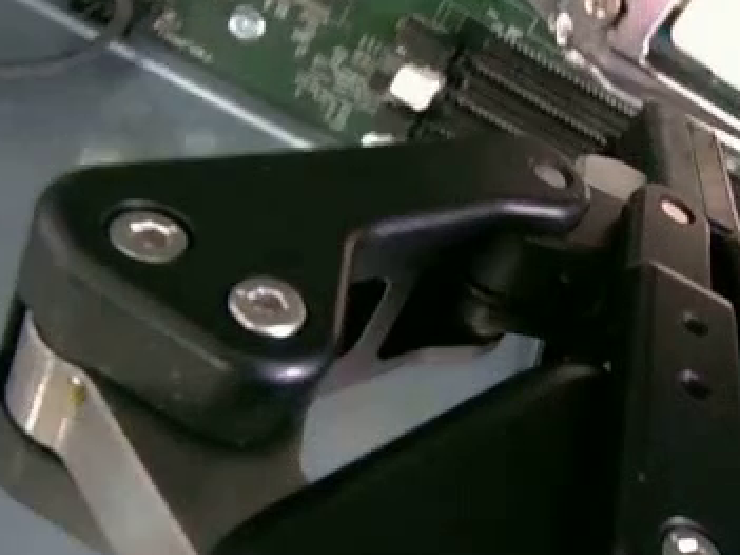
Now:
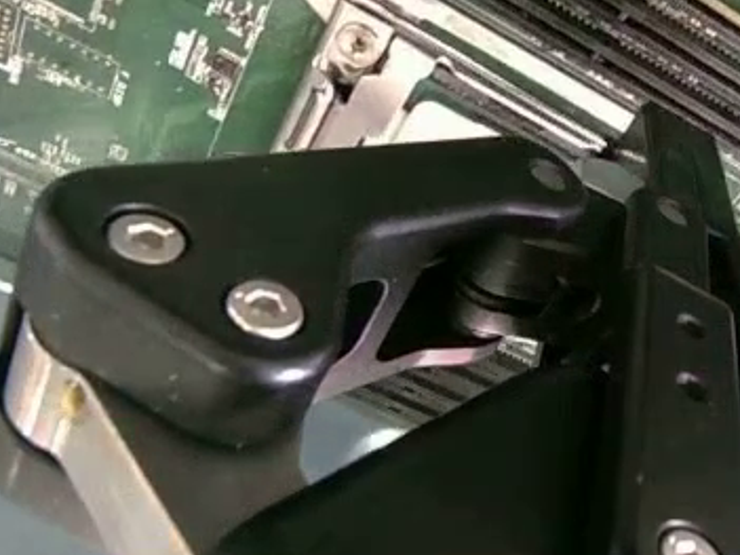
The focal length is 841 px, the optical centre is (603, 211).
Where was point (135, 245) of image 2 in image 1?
on the gripper
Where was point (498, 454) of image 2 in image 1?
on the gripper
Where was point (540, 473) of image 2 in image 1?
on the gripper
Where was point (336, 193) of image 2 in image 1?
on the gripper
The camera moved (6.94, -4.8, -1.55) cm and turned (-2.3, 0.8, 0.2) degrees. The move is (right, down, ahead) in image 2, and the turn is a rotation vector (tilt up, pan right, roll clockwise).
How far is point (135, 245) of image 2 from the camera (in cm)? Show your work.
In image 1: it moves with the camera, so can't triangulate
Depth: about 7.1 cm
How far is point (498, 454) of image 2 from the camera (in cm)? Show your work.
In image 1: it moves with the camera, so can't triangulate
Depth: about 7.3 cm
